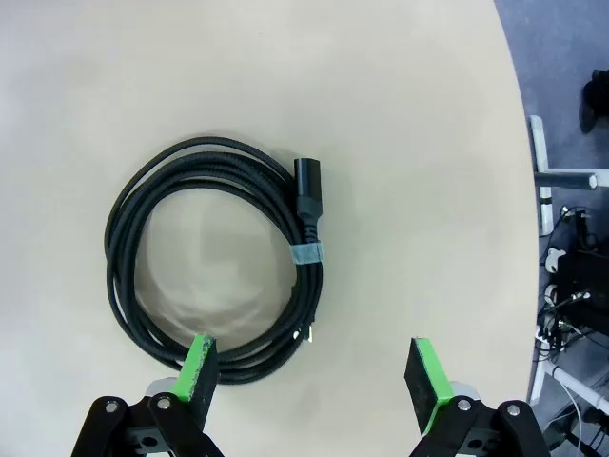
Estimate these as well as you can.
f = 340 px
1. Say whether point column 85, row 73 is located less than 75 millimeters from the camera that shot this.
No.
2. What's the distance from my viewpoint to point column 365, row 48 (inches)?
7.6 inches.
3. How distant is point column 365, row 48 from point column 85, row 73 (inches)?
7.2 inches.
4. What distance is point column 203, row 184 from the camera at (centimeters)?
19.0 centimeters.
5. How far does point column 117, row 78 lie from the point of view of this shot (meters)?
0.176 meters.
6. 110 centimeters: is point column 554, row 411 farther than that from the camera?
Yes.
